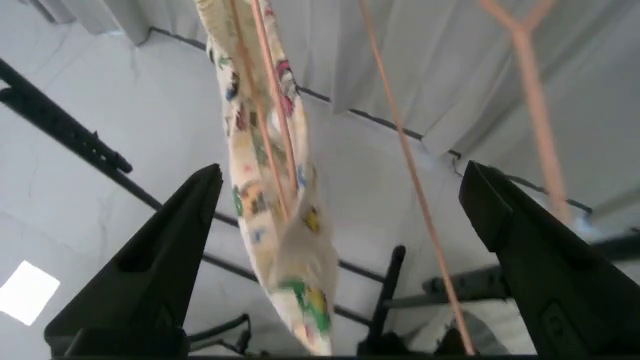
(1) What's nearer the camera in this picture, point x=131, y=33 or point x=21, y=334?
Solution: Point x=21, y=334.
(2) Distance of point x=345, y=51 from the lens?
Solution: 1059 millimeters.
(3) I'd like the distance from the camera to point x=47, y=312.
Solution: 998 millimeters.
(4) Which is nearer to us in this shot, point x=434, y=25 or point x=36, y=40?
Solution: Point x=434, y=25.
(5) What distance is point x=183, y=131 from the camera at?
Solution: 1257 millimeters.
